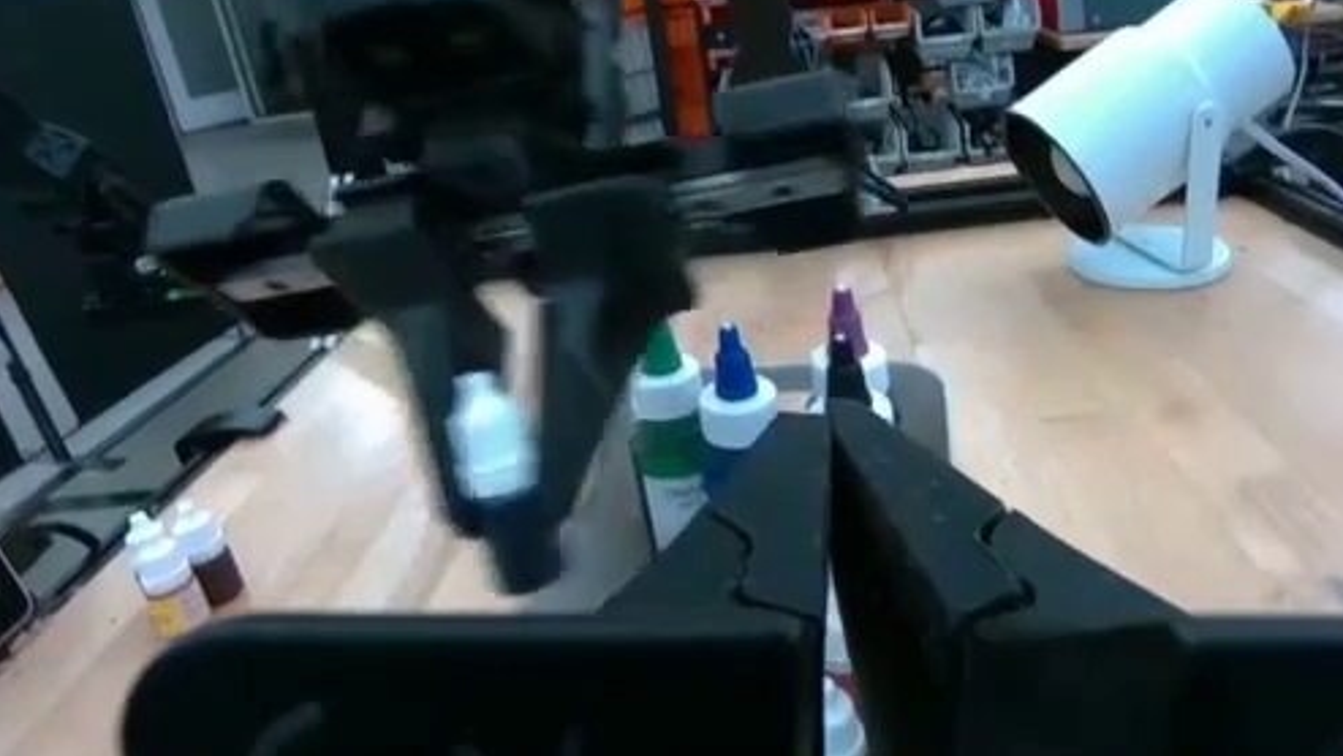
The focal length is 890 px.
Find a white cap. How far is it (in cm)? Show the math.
Pixel: (490, 425)
Edge pixels: (453, 442), (525, 427)
Apparent span = √((525 - 453)² + (442 - 427)²) = 74 px
Actual span ≈ 1.6 cm
Depth = focal length · actual span / apparent span = 890 · 1.6 / 74 = 19.2 cm
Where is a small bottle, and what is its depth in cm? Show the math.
Pixel: (199, 534)
Edge pixels: (180, 501), (232, 597)
Apparent span = √((232 - 180)² + (597 - 501)²) = 109 px
Actual span ≈ 4.8 cm
Depth = focal length · actual span / apparent span = 890 · 4.8 / 109 = 39.2 cm
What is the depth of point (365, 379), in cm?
59.8
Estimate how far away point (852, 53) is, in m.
2.313
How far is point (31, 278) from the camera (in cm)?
236.0
